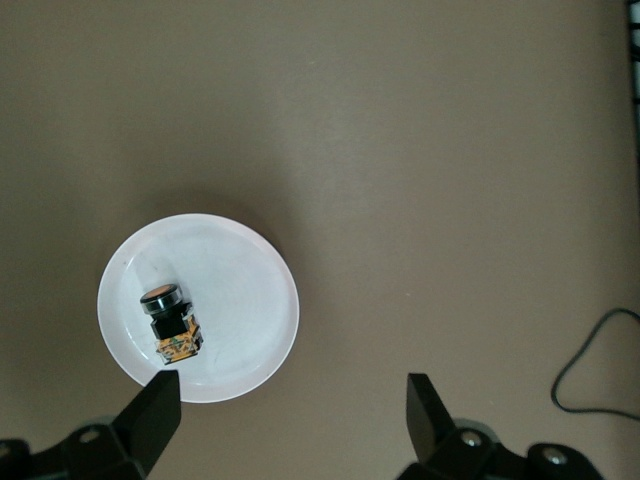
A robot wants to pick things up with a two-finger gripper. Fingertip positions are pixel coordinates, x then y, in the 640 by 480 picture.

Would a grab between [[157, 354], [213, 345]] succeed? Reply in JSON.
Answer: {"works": true}

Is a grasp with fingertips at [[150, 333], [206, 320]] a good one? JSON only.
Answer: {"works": true}

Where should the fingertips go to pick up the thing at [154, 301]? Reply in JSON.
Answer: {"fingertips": [[148, 325], [205, 312]]}

